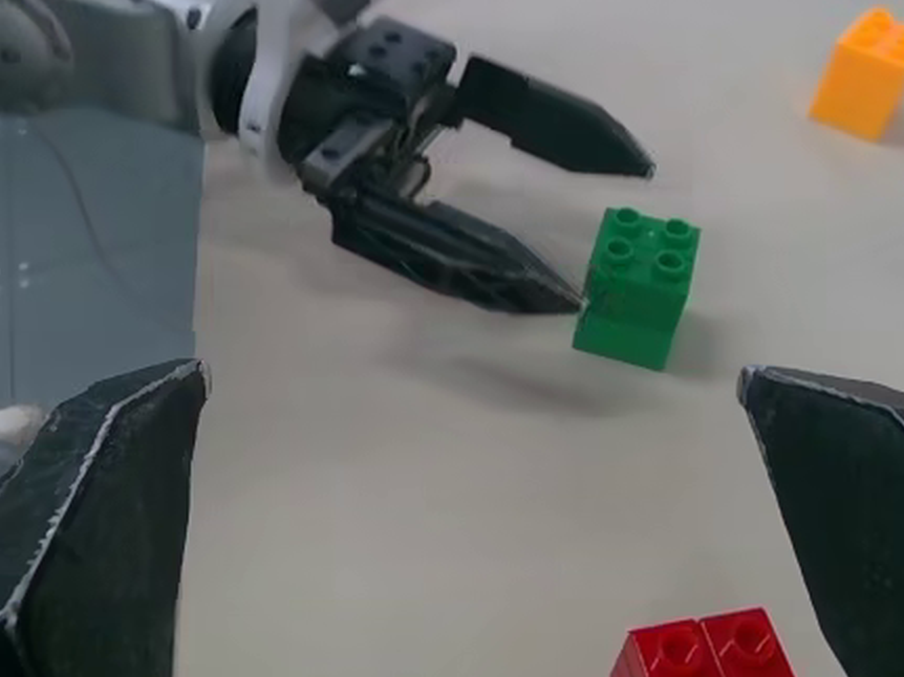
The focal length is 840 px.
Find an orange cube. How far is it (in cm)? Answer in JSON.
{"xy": [877, 55], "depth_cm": 32.8}
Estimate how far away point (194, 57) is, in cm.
26.3
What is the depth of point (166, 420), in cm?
8.5
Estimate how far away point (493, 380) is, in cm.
26.3
